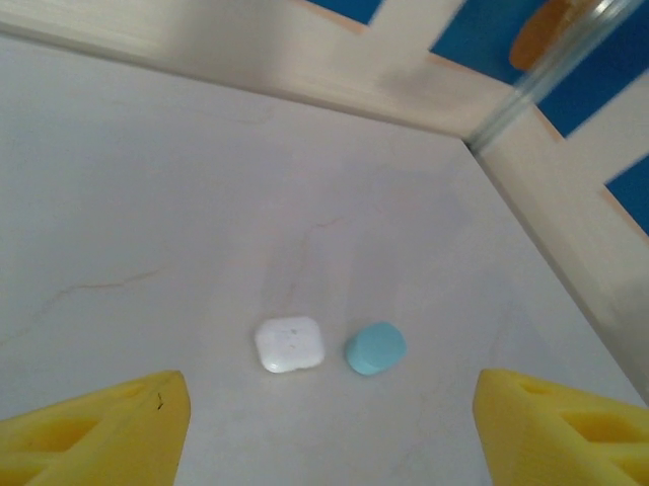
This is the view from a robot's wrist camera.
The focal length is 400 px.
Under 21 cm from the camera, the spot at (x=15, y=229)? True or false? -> false
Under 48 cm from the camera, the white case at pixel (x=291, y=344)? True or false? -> true
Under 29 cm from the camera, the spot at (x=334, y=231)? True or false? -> false
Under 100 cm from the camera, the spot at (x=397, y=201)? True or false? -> true
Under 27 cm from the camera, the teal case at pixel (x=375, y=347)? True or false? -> false
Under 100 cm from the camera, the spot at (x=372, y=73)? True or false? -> true
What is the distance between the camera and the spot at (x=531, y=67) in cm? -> ~74.4 cm
